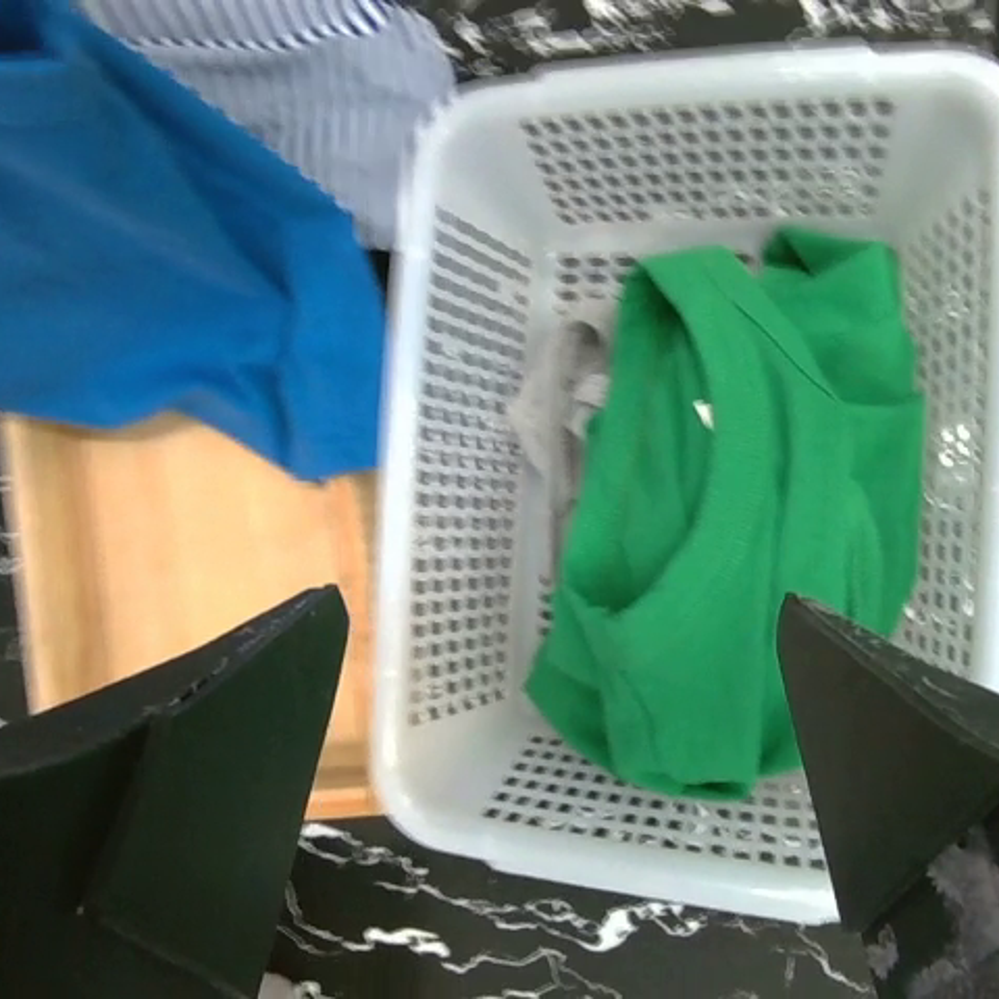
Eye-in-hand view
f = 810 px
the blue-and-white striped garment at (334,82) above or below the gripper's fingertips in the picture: above
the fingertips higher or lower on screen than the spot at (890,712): higher
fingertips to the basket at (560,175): 31.8 centimeters
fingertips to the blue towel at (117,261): 31.8 centimeters
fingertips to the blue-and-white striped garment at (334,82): 38.4 centimeters
